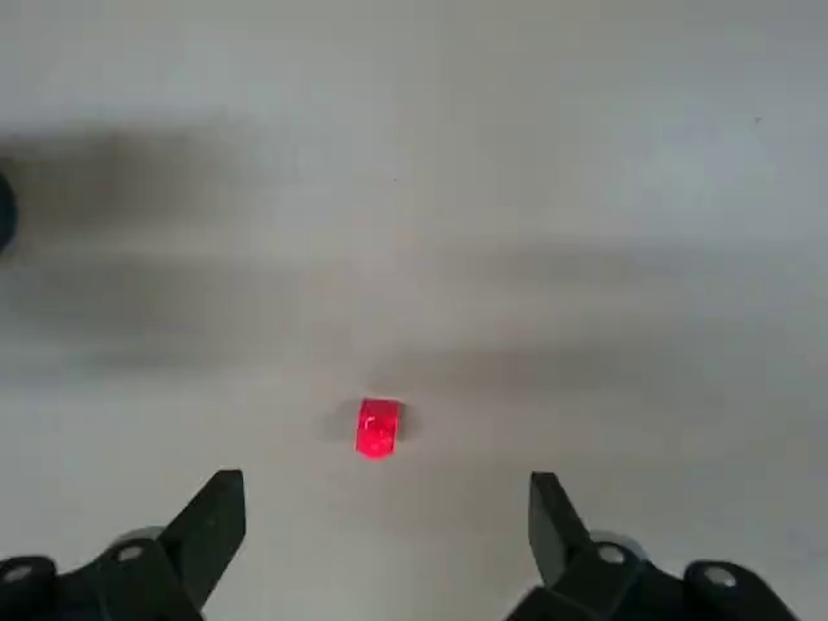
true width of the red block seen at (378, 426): 32 millimetres
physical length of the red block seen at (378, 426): 48 millimetres
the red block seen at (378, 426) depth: 398 millimetres
